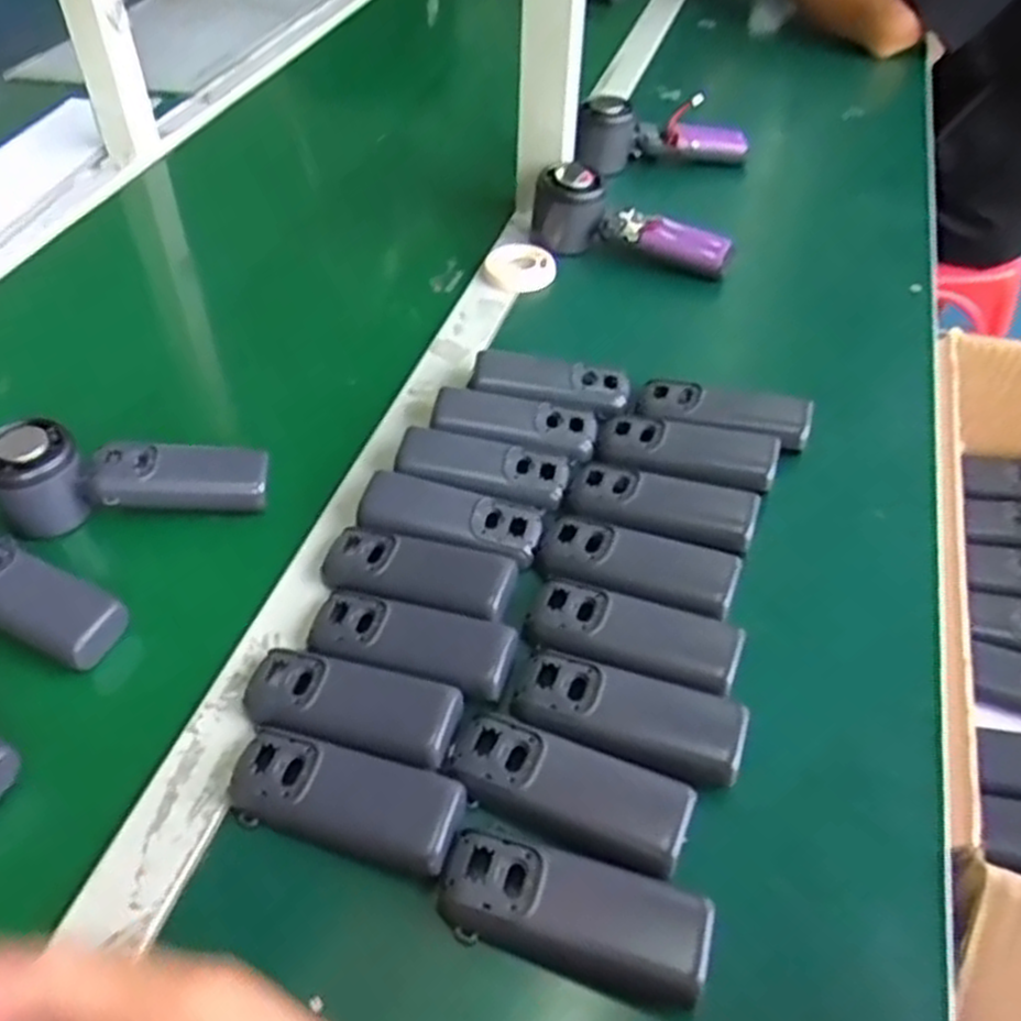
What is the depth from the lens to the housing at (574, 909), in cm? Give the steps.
Edge pixels: (442, 874), (708, 963)
Physical size across the line of sight ≈ 11.3 cm
Size in the image = √((708 - 442)² + (963 - 874)²) = 280 px
Focal length ≈ 850 px
Distance = focal length · physical size / size in the image = 850 · 11.3 / 280 = 34.3 cm
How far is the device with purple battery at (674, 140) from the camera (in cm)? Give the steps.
Edge pixels: (575, 141), (748, 139)
Physical size across the line of sight ≈ 16.2 cm
Size in the image = √((748 - 575)² + (141 - 139)²) = 173 px
Distance = focal length · physical size / size in the image = 850 · 16.2 / 173 = 79.6 cm
